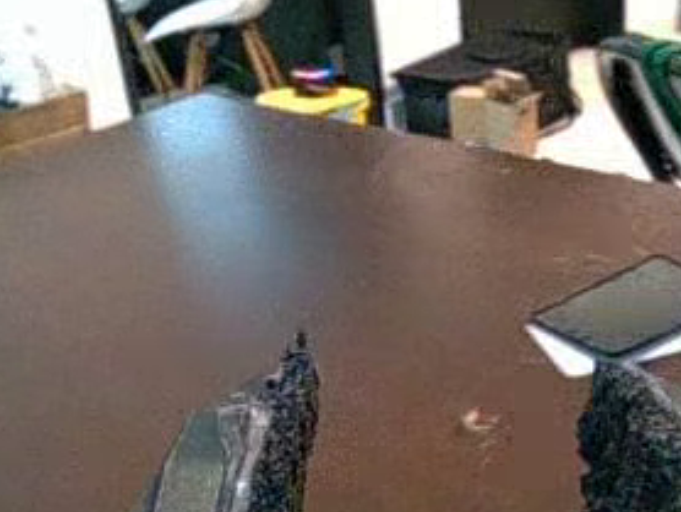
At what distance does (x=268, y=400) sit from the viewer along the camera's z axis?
0.333ft

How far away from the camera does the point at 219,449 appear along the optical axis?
0.298ft

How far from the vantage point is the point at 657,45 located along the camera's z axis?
728mm

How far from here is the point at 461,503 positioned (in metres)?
0.352

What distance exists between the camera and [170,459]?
0.303ft

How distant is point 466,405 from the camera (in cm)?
41.0

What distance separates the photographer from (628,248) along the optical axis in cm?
53.7
